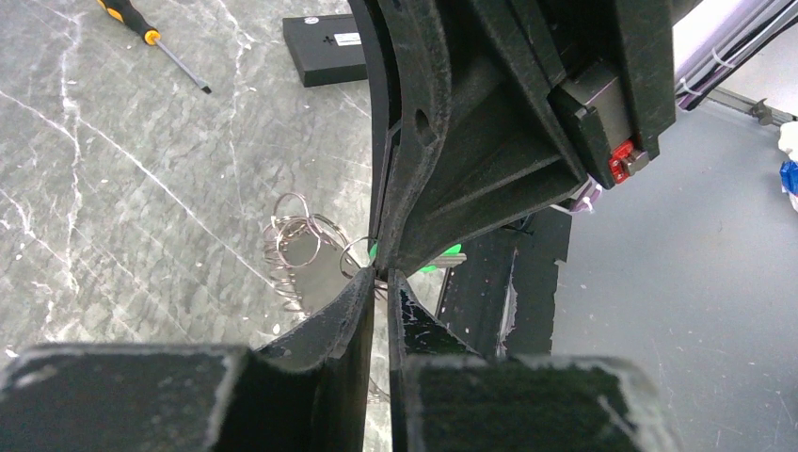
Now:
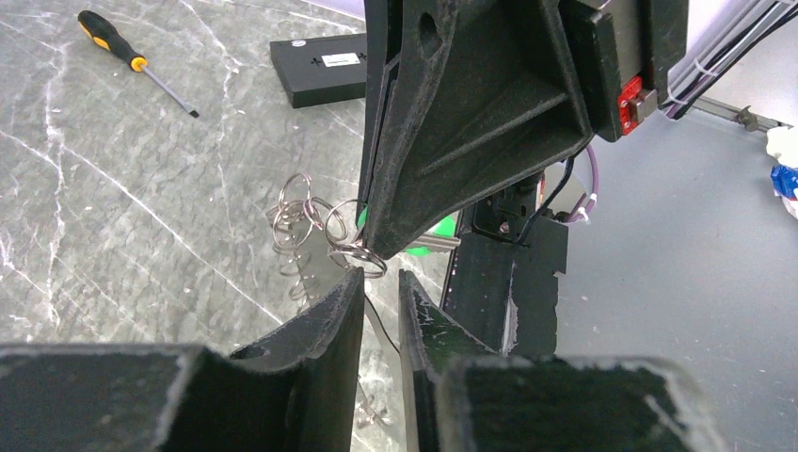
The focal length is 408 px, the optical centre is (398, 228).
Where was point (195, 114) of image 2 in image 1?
[207, 90]
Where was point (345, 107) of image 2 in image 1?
[356, 88]
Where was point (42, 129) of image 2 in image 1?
[59, 101]
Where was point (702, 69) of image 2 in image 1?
[719, 60]
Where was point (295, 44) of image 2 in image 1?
[307, 21]
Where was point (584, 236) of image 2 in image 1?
[587, 226]
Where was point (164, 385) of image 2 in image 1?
on the gripper
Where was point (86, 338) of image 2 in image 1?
[103, 307]
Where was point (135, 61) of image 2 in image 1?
[148, 34]
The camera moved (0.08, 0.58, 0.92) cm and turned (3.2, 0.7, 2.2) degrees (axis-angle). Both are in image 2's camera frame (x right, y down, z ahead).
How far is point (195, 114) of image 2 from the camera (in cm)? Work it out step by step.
Match in image 1: (207, 90)
Lens distortion: small
Corrected for the turn = (207, 90) rotated by (-3.2, -0.7, -2.2) degrees = (199, 122)
Parallax in y = 122 - 114 = 8 px, too small to triangulate
Estimated depth: about 46.3 cm
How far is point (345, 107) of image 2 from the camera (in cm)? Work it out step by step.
Match in image 1: (356, 88)
Lens distortion: small
Corrected for the turn = (356, 88) rotated by (-3.2, -0.7, -2.2) degrees = (347, 115)
Parallax in y = 115 - 107 = 8 px, too small to triangulate
Estimated depth: about 51.5 cm
